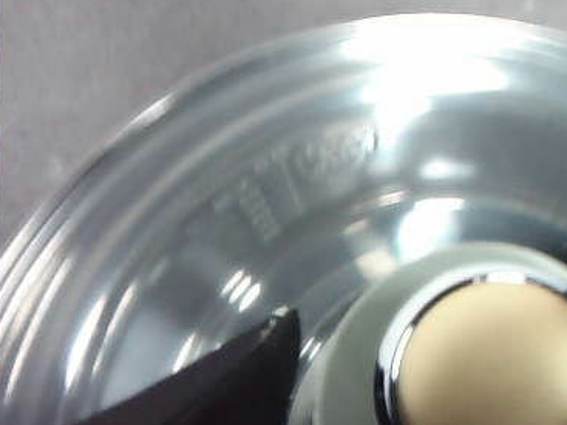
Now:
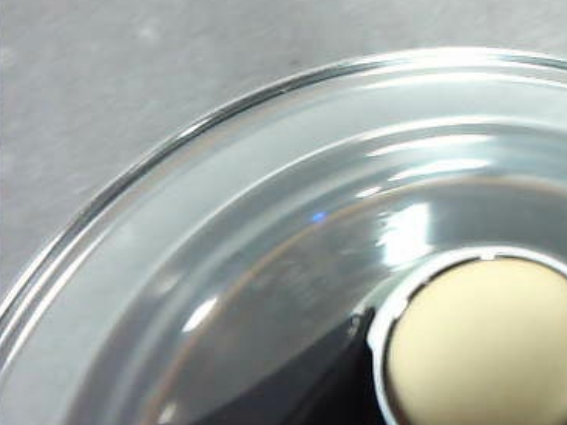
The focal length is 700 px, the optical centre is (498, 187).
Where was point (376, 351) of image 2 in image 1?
moved
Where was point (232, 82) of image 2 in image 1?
[174, 13]
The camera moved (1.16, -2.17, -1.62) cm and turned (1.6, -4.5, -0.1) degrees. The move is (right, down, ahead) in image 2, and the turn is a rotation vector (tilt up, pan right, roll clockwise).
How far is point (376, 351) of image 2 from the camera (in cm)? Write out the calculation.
In image 1: it moved, so can't triangulate
Depth ≈ 11.2 cm
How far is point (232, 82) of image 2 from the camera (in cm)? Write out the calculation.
In image 1: (174, 13)
Lens distortion: small
Corrected for the turn = (174, 13) rotated by (-1.6, 4.5, 0.1) degrees = (241, 38)
Shift in y = 38 - 82 = -44 px
Pixels from centre = 38 - 187 = -149 px
Depth = (focal length * move down - pixels from centre * move ahead) / shift = (700 * (-2.17) - (-149) * (-1.62)) / (-44) = (-1519 - 241.38) / (-44) = -1760.38 / (-44) = 40.0 cm
